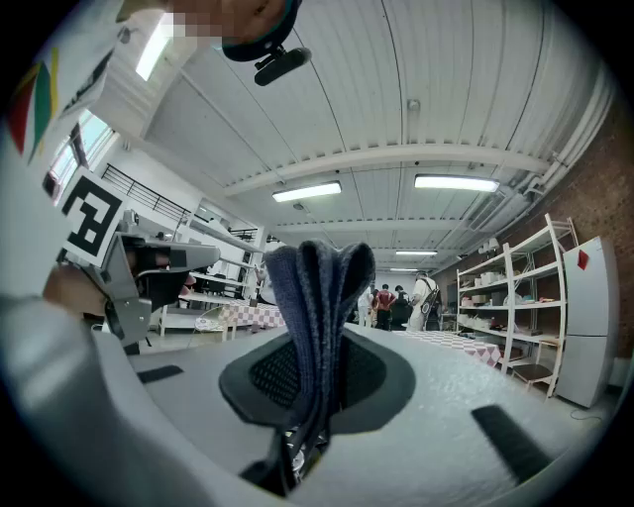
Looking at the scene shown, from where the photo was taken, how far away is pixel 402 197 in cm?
245.6

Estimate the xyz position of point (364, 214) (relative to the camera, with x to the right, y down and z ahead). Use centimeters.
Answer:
(103.7, -79.0, 325.5)

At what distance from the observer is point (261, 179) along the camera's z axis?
2.344 meters

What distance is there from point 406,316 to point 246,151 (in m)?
4.970

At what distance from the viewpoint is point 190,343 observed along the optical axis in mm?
1526

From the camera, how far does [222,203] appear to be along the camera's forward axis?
3.065m

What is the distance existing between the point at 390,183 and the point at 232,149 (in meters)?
2.595

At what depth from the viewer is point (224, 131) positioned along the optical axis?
61.28 inches

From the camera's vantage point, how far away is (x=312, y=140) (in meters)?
1.689

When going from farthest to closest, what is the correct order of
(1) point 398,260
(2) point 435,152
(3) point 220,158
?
(1) point 398,260 > (3) point 220,158 > (2) point 435,152

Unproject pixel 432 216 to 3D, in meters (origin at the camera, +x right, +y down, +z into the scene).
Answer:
(2.495, -0.718, 2.764)

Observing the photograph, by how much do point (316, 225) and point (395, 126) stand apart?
2974 millimetres

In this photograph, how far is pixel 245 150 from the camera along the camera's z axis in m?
1.901

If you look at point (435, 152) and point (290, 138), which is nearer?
point (435, 152)

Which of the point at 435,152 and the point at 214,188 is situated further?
the point at 214,188

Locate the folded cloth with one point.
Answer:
[317, 288]

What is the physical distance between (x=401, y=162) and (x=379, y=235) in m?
2.482

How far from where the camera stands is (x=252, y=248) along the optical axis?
3.389m
